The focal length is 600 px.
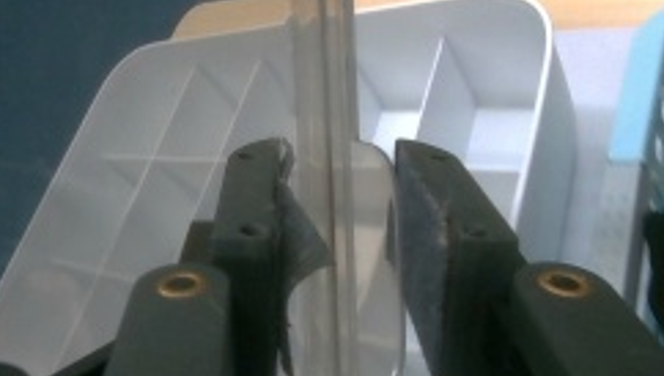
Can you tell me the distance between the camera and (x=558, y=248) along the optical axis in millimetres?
271

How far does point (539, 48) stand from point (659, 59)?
0.07 metres

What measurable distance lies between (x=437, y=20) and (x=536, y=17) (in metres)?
0.05

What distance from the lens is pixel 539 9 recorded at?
248 mm

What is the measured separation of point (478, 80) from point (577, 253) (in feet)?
0.33

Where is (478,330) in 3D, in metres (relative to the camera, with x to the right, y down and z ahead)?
(0.019, 0.018, 0.080)

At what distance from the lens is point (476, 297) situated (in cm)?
7.9

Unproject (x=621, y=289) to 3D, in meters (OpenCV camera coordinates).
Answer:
(0.084, 0.029, 0.183)

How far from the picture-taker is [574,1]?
1.183 feet

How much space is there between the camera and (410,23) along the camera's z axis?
0.990 ft

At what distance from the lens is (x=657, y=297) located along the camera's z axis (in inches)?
7.11

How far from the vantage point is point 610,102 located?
0.30 meters

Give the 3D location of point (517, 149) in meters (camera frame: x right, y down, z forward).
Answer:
(0.094, -0.020, 0.313)

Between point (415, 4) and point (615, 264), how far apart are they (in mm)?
158

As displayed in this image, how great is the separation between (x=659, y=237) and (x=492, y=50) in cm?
13.8

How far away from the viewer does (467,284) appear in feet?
0.26

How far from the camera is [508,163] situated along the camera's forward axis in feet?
1.02
